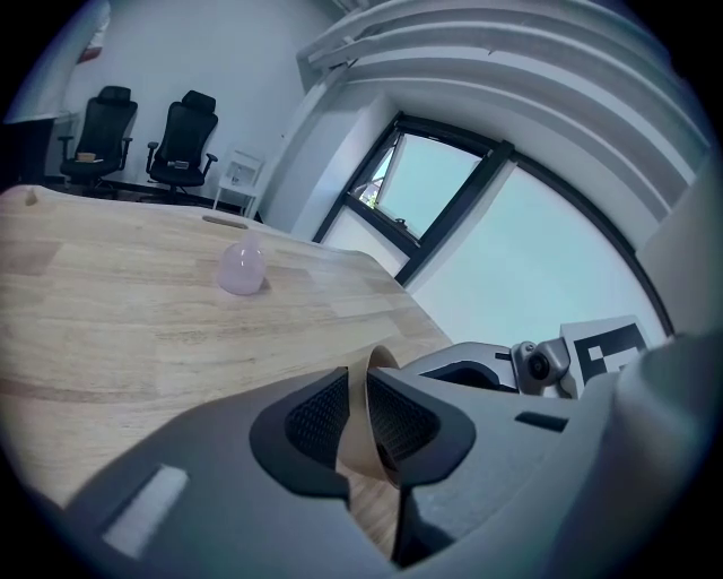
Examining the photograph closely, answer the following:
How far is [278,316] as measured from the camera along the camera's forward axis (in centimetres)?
25.6

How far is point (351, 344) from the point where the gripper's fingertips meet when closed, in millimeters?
206

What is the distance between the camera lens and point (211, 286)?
211 millimetres

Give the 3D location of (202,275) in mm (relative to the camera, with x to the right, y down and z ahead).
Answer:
(-246, -16, 212)

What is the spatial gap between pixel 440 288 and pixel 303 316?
3.076 ft

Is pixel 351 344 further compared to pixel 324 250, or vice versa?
pixel 324 250

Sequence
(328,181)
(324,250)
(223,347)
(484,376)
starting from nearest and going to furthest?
(484,376), (223,347), (324,250), (328,181)

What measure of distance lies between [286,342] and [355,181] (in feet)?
4.973

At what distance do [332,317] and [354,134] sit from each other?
145.3cm

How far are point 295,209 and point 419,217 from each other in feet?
3.516

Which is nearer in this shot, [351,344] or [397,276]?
[351,344]

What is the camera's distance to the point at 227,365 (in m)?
0.153

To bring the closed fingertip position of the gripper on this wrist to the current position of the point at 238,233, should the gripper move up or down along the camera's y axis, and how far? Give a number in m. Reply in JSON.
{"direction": "up", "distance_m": 0.180}

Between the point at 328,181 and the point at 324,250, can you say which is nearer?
the point at 324,250

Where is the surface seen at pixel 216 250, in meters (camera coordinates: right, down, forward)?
(-0.274, -0.068, 0.267)

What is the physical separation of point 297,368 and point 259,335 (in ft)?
0.227

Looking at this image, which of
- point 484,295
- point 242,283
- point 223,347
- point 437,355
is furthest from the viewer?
point 484,295

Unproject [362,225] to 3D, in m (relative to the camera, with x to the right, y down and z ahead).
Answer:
(0.017, -0.496, 1.357)

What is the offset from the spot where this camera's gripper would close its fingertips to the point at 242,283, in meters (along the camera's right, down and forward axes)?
(-0.188, -0.057, 0.121)

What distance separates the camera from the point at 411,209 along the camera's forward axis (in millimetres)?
1286

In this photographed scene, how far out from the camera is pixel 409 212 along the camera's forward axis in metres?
1.304

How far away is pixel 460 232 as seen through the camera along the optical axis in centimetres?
93.5

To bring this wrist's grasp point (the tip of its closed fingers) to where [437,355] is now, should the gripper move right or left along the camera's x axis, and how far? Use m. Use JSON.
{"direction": "right", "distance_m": 0.059}

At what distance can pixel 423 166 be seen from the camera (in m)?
1.158

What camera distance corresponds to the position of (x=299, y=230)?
1468 millimetres

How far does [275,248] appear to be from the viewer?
15.80 inches

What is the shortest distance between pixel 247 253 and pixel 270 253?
154 millimetres
